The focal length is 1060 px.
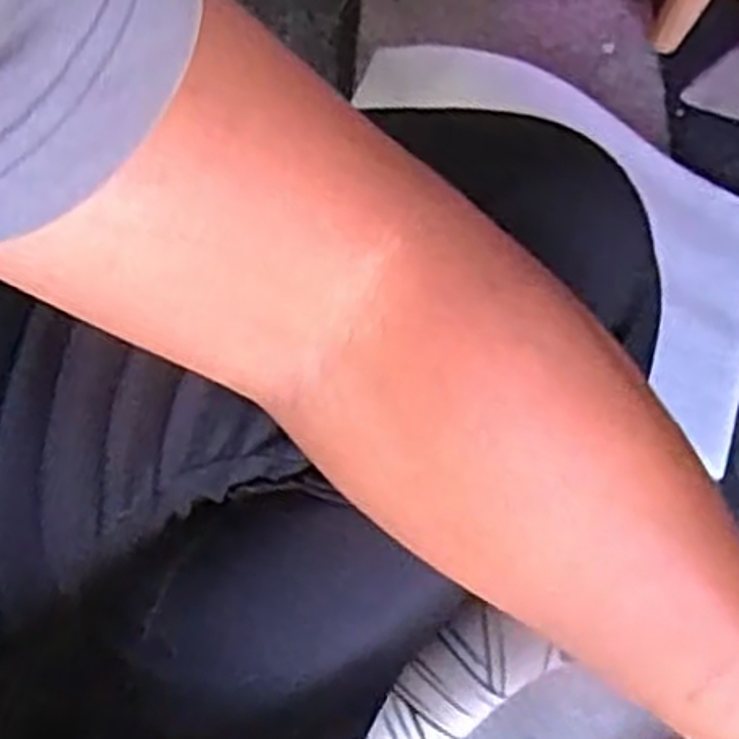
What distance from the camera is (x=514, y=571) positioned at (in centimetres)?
30.5

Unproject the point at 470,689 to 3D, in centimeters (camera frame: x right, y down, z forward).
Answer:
(4.4, 14.1, 45.5)

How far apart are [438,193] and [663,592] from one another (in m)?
0.132

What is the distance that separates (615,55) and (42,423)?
1.472ft

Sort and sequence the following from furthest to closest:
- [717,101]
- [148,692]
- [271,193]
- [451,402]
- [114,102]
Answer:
[717,101]
[148,692]
[451,402]
[271,193]
[114,102]

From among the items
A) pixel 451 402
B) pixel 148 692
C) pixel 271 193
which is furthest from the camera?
pixel 148 692

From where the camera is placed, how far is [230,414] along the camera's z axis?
1.201ft

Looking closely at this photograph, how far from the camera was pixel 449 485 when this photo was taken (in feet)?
0.961

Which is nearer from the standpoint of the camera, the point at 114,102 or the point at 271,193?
the point at 114,102

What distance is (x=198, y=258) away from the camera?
0.250m

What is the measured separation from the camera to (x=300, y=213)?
10.27 inches

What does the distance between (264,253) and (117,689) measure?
23.0 cm

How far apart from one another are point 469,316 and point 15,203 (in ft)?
0.367

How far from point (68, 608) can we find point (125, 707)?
0.045 metres

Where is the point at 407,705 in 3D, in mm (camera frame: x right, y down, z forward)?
(17, 149, 460)

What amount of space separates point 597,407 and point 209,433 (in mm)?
144

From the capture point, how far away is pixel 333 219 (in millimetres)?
266

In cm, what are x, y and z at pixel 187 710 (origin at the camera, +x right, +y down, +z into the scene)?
(-7.0, 13.0, 39.8)

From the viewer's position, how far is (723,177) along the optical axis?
2.105ft

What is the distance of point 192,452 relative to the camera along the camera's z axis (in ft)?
1.236

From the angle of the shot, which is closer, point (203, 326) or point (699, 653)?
point (203, 326)

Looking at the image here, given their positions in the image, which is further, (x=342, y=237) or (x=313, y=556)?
(x=313, y=556)

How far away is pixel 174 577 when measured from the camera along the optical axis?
0.395 meters
